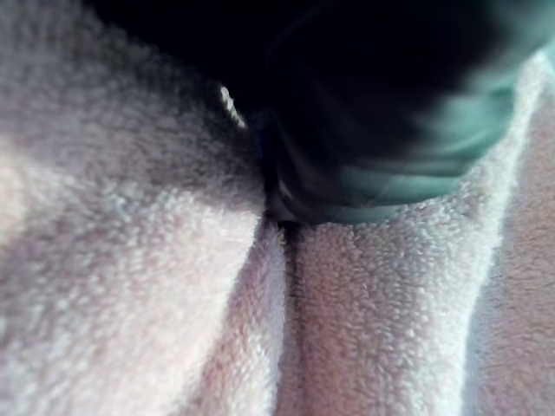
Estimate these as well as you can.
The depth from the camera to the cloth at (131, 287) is 7.2 centimetres.
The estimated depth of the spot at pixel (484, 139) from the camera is 6.9 centimetres.
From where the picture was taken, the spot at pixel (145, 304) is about 7.4 centimetres away.
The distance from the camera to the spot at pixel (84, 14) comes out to 4.8 centimetres.
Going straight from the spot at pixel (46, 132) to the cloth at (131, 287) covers 4.3 centimetres.
